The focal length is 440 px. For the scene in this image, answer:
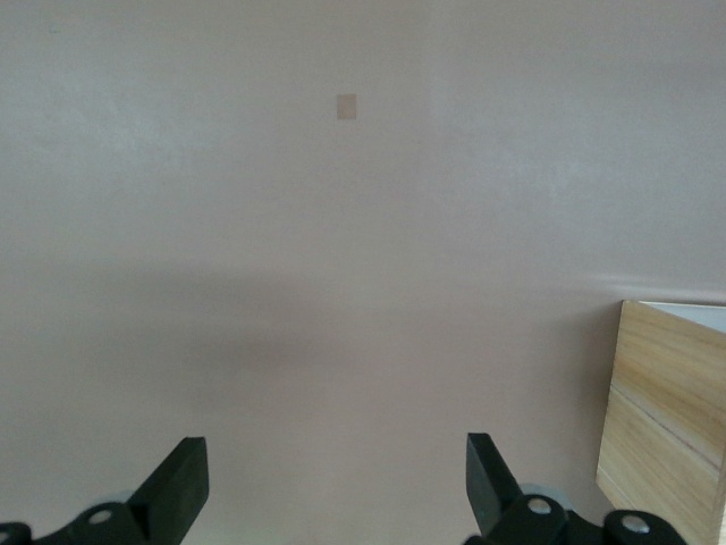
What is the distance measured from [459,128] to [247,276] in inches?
12.79

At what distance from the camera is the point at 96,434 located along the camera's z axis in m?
0.62

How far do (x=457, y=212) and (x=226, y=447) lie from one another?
0.45 metres

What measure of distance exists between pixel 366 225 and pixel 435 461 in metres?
0.34

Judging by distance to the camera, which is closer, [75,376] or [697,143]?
[697,143]

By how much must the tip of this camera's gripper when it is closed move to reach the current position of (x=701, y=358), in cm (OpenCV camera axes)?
(33.6, 1.6, 25.9)

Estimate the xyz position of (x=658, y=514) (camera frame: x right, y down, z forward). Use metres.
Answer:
(0.312, 0.254, 0.467)

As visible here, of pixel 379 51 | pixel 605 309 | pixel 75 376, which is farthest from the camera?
pixel 75 376

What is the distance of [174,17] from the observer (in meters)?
0.52

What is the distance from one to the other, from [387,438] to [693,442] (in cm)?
34.7

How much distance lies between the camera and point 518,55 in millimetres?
514

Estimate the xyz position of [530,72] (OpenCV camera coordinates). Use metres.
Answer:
(0.194, -0.243, 0.517)

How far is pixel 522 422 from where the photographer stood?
0.59 meters

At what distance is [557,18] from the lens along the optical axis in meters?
0.51

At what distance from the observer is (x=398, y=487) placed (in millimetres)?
619

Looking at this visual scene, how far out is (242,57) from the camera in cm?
52.7

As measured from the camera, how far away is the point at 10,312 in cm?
59.6

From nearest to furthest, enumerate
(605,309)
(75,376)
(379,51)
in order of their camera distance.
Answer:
(379,51) → (605,309) → (75,376)

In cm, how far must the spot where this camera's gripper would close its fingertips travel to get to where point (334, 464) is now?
49.7

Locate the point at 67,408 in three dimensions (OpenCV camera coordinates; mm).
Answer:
(-425, 186, 619)

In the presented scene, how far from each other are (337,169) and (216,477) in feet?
1.52

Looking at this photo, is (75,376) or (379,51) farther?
(75,376)

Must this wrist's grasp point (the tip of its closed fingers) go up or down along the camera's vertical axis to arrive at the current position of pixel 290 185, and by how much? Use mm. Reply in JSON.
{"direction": "up", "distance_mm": 177}

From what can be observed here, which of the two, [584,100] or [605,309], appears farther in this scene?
[605,309]

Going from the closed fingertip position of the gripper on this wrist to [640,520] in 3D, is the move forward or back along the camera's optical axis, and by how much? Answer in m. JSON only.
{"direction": "back", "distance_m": 0.071}

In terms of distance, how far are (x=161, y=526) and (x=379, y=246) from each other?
0.46 metres

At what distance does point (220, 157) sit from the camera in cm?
54.9
